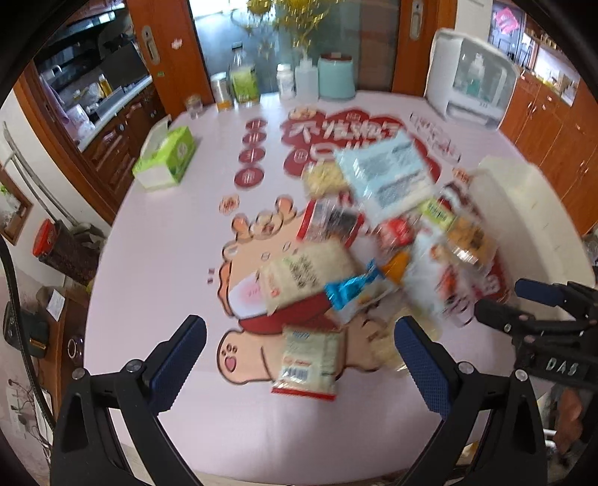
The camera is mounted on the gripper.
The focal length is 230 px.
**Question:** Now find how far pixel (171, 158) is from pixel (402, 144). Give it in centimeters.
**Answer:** 40.9

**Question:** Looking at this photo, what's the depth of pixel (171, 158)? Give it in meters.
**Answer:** 0.366

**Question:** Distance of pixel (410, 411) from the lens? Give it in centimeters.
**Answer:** 19.9

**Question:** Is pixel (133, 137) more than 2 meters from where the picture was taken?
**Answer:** No.

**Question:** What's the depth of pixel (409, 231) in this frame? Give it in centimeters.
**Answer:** 27.7

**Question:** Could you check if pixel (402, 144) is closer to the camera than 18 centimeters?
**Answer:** No.

